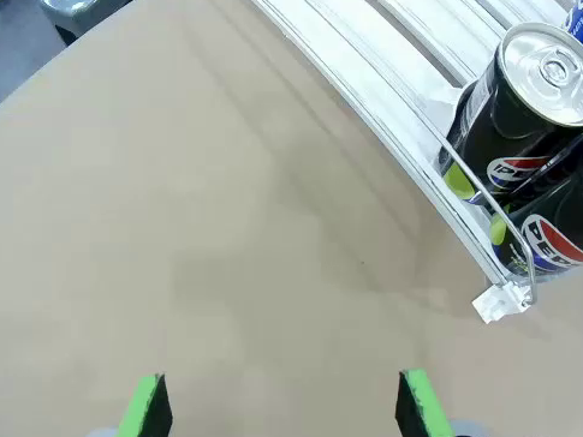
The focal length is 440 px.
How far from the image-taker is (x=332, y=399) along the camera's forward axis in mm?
244

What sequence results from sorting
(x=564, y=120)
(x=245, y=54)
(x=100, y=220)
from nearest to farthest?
(x=564, y=120), (x=100, y=220), (x=245, y=54)

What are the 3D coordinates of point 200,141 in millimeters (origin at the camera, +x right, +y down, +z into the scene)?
(-63, -54, 293)

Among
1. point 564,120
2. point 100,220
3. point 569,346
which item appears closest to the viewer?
point 564,120

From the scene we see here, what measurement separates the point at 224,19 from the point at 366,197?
182 millimetres

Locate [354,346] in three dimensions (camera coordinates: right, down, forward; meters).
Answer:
(0.038, 0.077, 0.251)

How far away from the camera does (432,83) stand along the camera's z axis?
280 mm

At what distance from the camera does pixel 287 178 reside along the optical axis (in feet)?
0.918

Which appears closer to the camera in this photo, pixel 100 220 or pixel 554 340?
pixel 554 340

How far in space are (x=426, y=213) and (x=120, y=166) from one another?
0.213m

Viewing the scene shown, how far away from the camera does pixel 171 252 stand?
0.903 ft

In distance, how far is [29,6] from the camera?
1553 mm

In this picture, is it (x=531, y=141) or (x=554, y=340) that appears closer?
(x=531, y=141)

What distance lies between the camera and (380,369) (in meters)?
0.246

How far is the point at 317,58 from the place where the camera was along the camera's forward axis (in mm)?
292

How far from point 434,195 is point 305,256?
8.9 cm

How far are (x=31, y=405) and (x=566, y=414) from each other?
37.9 cm

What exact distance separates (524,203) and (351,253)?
109 mm

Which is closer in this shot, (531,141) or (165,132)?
(531,141)

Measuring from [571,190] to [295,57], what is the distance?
0.216 metres

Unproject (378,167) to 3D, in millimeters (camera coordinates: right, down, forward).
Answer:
(56, -33, 276)

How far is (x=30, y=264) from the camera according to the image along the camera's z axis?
0.932 ft

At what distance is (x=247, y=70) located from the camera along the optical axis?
30.3 cm
